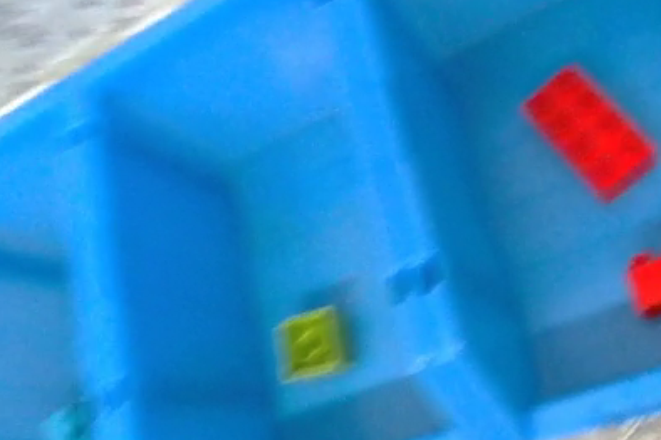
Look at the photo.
> Suppose another picture is butted against this photo's left edge. Is the small red lego at (571, 111) nearer that shared border than the opposite edge?
no
> Laying a cloth over one half of the frame, left or right, which half leaves the small red lego at (571, 111) covered?
right
